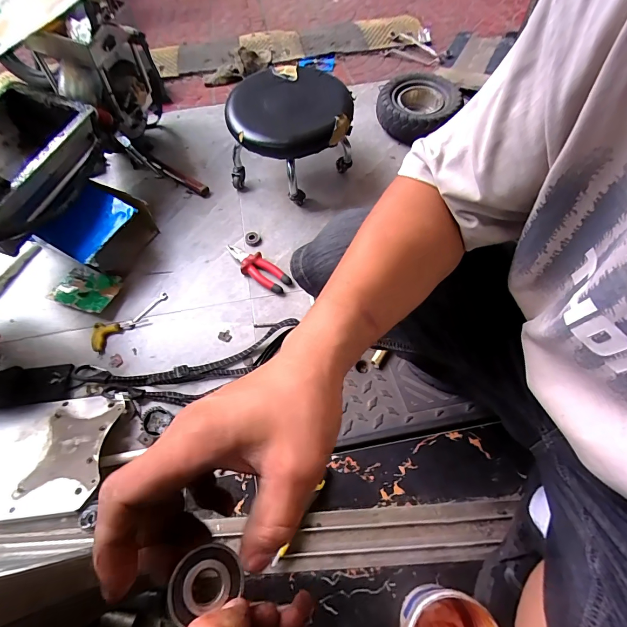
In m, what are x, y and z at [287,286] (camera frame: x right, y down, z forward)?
(-0.063, -0.066, 0.856)

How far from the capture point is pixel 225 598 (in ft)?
0.612

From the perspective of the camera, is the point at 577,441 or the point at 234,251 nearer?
the point at 577,441

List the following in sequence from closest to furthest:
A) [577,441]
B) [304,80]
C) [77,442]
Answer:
[577,441] → [77,442] → [304,80]

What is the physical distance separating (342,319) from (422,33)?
5.657 feet

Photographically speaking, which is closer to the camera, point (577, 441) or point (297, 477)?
point (297, 477)

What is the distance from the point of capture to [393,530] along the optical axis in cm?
55.6

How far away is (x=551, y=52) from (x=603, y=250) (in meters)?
0.132

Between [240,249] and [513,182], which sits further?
[240,249]

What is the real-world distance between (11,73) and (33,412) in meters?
1.423

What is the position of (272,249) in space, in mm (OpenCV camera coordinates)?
(-106, -167, 915)

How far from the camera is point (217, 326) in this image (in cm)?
82.2

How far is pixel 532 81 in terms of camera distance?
228 millimetres

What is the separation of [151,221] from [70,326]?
0.327m

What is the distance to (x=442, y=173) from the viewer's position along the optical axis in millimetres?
296

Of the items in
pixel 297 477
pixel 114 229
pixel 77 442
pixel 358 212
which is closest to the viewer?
pixel 297 477

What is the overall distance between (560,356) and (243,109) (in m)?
0.839

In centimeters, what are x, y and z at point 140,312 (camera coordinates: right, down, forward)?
(-42.0, -0.2, 84.9)

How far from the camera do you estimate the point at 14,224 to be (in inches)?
28.56

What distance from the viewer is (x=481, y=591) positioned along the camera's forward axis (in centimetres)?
50.8

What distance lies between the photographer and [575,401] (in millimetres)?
305

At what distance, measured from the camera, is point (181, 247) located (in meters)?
0.944

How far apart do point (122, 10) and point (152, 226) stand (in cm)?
54.1
